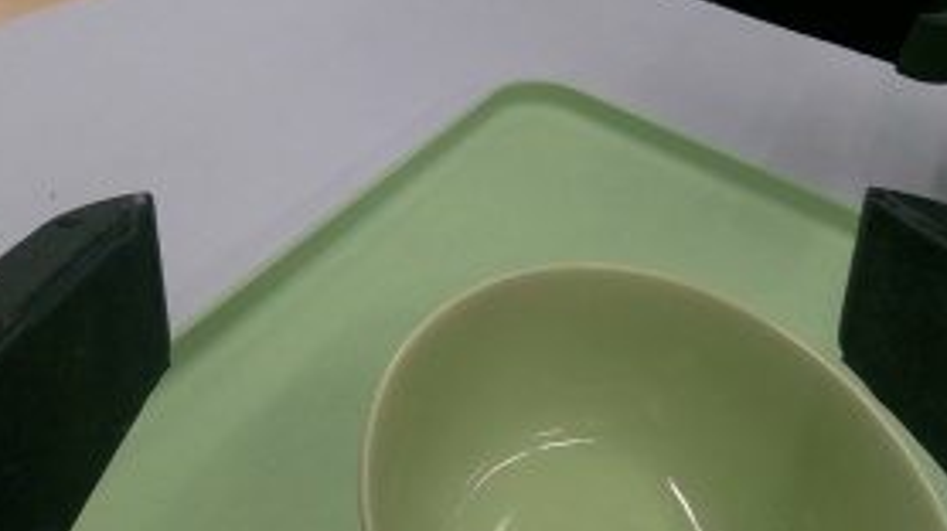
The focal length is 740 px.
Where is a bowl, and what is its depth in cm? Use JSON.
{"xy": [618, 440], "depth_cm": 21.4}
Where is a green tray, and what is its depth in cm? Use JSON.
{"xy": [553, 182], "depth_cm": 33.1}
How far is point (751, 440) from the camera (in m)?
0.191
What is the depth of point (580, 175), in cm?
33.6
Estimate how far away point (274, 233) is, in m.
0.286
